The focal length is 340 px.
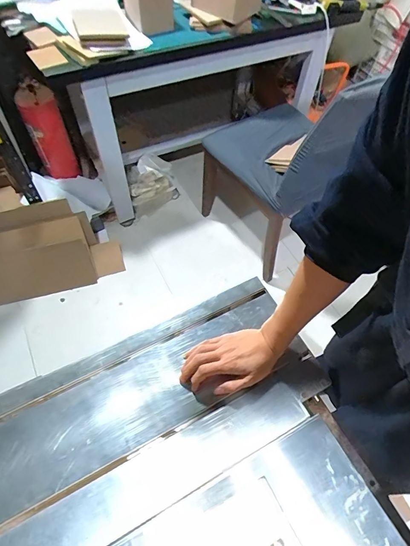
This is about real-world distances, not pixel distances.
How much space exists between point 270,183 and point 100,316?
0.894m

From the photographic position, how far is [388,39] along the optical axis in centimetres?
181.9

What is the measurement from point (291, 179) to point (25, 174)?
91.1 cm

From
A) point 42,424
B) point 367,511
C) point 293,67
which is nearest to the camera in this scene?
point 367,511

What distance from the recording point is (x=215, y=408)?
0.522 meters

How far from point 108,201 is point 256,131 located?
739 millimetres

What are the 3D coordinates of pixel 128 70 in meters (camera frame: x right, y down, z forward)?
(-0.243, -0.639, 1.065)

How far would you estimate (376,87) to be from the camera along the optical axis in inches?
31.17

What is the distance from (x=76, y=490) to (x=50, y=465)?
52 millimetres

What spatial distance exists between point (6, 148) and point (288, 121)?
39.53 inches

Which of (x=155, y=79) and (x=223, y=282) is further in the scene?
(x=223, y=282)

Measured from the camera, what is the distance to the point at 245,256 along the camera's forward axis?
5.647 feet

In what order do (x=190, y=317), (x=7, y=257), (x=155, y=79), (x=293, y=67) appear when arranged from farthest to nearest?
1. (x=293, y=67)
2. (x=7, y=257)
3. (x=155, y=79)
4. (x=190, y=317)

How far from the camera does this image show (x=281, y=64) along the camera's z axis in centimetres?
171.5

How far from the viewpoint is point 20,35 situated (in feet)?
3.803

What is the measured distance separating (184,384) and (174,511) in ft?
0.539

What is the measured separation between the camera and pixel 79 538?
433 millimetres

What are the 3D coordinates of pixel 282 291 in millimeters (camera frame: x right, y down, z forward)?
(344, 82, 1500)

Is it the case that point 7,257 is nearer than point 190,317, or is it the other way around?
point 190,317

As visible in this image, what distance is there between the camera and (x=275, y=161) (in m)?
1.261

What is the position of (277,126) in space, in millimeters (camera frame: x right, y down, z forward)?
(279, -566, 1306)

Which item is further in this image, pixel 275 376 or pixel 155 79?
pixel 155 79

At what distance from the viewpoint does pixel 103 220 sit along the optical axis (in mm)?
1614
